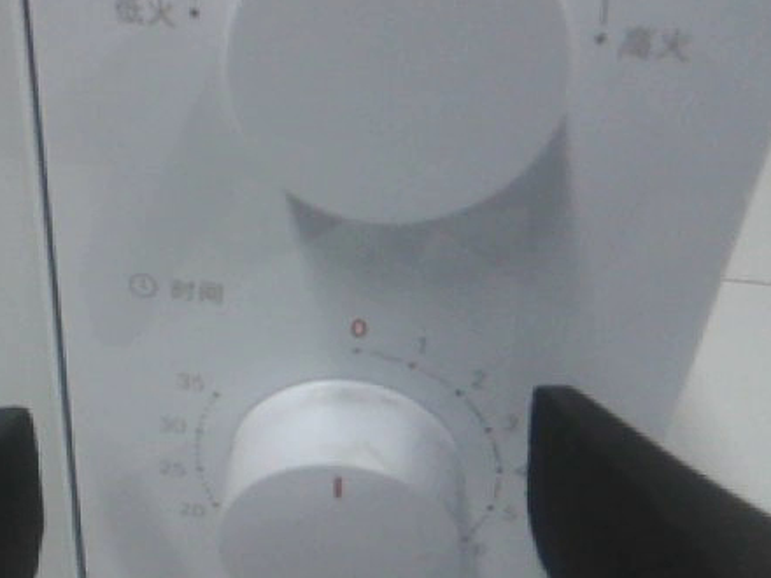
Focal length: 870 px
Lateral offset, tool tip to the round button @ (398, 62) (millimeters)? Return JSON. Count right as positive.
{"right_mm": 12}
